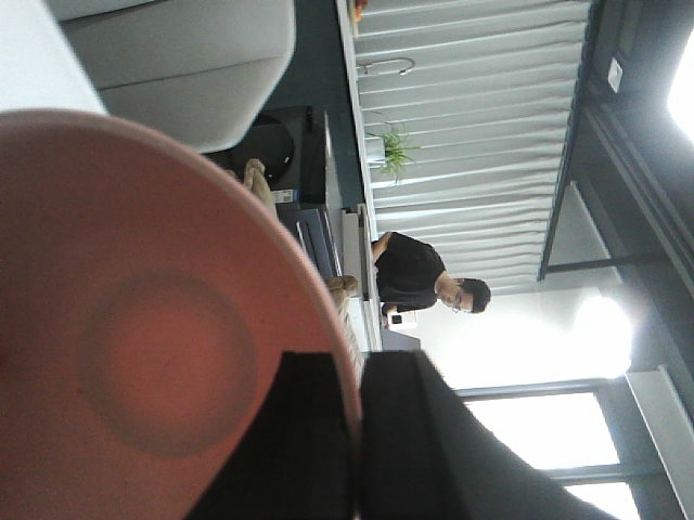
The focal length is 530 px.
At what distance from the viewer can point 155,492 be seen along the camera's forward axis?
0.165 metres

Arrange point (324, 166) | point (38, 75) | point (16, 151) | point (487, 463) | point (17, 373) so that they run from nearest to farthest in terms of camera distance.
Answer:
point (487, 463)
point (16, 151)
point (17, 373)
point (38, 75)
point (324, 166)

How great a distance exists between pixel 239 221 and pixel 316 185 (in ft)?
5.473

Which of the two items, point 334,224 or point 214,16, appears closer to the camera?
point 214,16

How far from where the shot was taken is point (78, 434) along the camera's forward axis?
171 millimetres

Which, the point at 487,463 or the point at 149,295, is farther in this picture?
the point at 149,295

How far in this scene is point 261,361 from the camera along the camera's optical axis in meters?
0.167

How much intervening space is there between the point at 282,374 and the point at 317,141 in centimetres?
189.7

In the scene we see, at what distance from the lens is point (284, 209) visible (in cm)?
172.4

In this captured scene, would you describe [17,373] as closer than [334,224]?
Yes

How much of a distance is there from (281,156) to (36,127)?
5.995 feet

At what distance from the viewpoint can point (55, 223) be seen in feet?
0.500

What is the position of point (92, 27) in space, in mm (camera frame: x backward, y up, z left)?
(-905, 369, 421)

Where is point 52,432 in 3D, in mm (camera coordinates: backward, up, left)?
(-168, -58, 91)

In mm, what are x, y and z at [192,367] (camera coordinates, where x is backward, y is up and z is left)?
(-173, -39, 49)

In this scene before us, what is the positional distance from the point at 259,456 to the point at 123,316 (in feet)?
0.340

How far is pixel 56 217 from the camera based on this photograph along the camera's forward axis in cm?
15.0

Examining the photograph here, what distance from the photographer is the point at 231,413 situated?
0.170 meters

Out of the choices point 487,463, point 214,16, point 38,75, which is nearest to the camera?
point 487,463

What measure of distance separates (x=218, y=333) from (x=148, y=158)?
6.5 centimetres

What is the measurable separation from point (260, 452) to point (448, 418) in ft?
0.105

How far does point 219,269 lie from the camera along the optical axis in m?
0.160

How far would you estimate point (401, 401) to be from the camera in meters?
0.102
